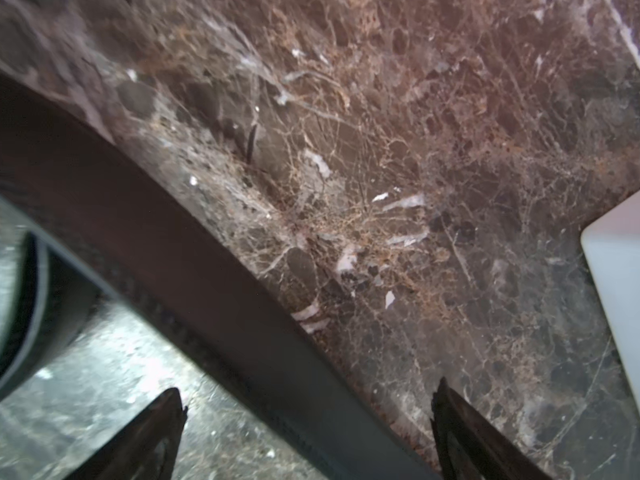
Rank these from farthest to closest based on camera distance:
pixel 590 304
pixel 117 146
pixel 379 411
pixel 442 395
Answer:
pixel 590 304 > pixel 379 411 > pixel 117 146 > pixel 442 395

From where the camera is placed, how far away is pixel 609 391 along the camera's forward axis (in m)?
0.179

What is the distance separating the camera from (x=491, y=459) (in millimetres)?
65

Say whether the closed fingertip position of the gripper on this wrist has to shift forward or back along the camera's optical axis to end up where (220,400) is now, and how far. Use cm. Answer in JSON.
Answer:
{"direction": "forward", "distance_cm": 3.4}

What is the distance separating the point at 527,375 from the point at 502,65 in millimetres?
164

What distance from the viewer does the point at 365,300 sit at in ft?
0.462

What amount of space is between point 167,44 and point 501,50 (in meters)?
0.164

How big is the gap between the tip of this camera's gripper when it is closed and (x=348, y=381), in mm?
53

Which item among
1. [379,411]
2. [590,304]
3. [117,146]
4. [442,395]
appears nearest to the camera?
[442,395]

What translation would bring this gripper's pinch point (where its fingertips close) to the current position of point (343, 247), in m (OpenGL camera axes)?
(0.016, 0.049, -0.042)

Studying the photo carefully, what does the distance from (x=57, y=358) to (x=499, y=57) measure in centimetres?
25.3

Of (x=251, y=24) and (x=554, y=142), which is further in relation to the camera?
(x=554, y=142)

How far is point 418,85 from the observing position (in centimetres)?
13.9

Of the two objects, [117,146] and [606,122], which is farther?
[606,122]

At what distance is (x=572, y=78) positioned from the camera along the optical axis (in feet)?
0.517

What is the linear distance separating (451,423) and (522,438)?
134 mm

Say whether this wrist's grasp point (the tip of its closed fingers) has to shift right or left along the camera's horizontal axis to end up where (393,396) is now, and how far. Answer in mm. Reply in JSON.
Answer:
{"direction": "right", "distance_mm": 44}

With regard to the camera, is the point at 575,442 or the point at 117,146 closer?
the point at 117,146

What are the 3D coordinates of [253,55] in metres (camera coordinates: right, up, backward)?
(-0.031, 0.078, -0.121)

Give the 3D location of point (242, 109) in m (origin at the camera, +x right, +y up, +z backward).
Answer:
(-0.036, 0.055, -0.122)

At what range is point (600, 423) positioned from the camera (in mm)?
179

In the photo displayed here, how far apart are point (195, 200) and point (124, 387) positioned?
88mm

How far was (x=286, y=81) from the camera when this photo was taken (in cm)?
12.5

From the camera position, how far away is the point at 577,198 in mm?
164

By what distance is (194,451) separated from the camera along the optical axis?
4.99 inches

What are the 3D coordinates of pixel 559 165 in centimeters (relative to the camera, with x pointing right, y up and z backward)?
(13.4, 3.9, -16.0)

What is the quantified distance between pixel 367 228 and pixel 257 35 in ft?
0.319
